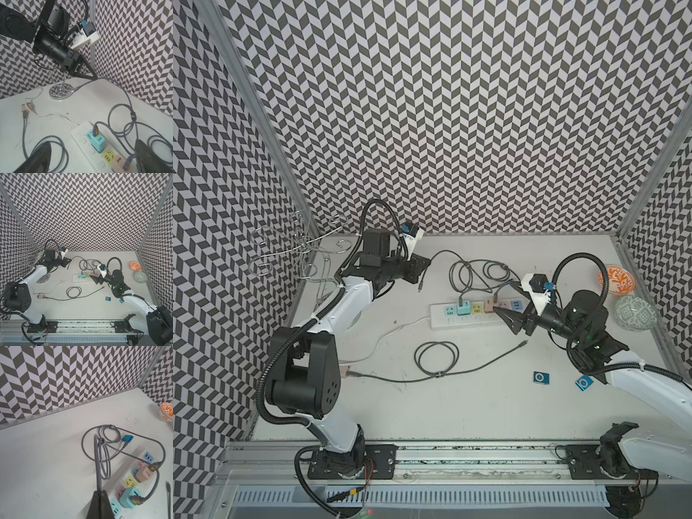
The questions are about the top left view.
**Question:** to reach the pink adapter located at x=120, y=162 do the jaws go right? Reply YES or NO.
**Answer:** YES.

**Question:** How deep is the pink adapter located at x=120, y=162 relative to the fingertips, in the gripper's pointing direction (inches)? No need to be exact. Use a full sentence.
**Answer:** In the pointing direction, the distance still to close between the jaws and the pink adapter located at x=120, y=162 is 3in.

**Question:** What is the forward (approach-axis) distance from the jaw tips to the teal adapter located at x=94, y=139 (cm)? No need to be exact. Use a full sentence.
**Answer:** The teal adapter located at x=94, y=139 lies ahead of the gripper tips, along the gripper axis, by 13cm.

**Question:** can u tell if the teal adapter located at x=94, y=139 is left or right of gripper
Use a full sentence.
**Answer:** With respect to the fingers, the teal adapter located at x=94, y=139 is located on the right.

